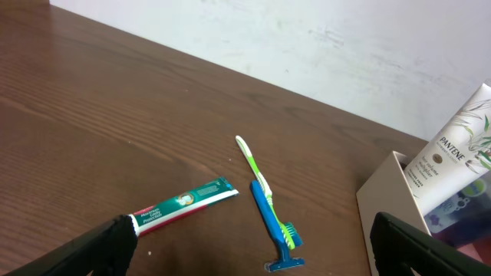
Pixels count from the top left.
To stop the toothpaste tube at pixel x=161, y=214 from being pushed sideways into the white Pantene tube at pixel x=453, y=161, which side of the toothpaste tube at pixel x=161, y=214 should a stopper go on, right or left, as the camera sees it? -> Right.
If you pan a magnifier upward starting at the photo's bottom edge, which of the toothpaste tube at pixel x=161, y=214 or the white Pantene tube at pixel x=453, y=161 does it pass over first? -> The toothpaste tube.
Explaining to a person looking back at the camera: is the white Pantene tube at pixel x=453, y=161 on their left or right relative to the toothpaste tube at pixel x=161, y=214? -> Left.
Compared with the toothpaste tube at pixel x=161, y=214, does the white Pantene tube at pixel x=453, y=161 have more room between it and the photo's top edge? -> No.
